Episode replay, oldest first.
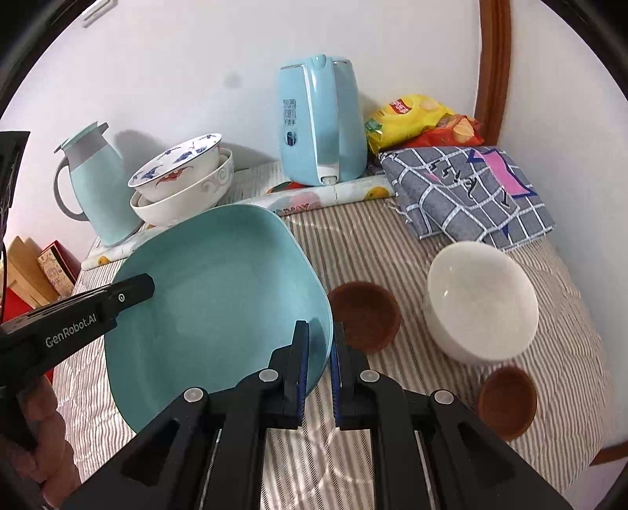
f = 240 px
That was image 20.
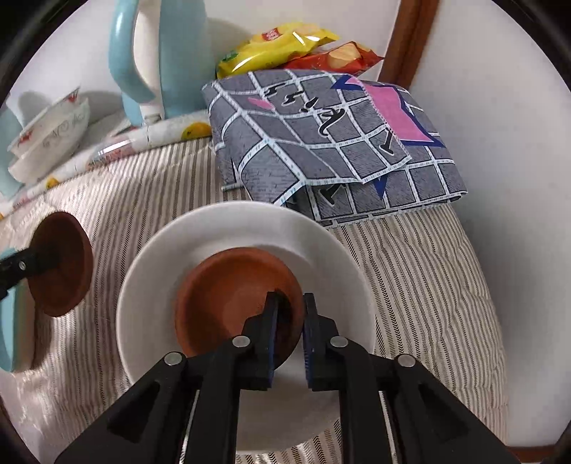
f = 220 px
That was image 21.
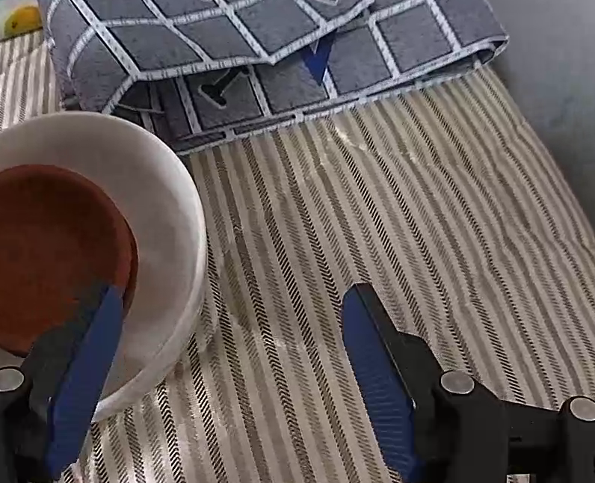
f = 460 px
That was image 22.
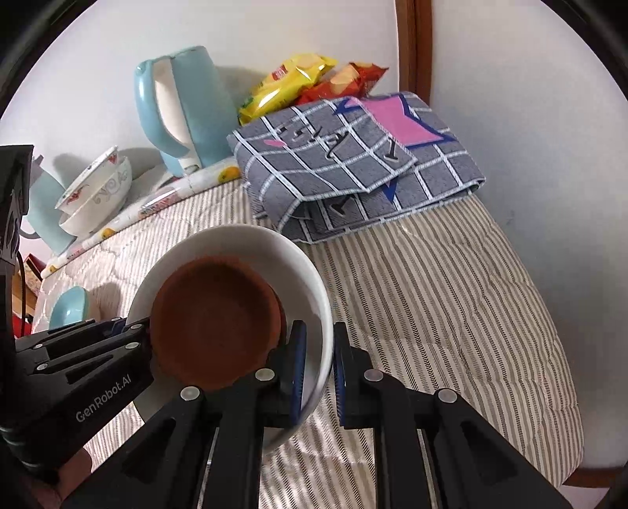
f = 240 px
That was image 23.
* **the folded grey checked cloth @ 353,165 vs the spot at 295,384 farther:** The folded grey checked cloth @ 353,165.
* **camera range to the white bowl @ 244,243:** 13.2 cm.
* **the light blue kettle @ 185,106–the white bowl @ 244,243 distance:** 26.9 cm.
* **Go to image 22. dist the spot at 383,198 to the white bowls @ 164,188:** 11.0 cm.
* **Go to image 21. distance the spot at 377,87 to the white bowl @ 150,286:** 30.8 cm.
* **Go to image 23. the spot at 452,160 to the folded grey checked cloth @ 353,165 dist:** 11.6 cm.
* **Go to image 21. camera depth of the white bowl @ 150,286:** 9.6 cm.
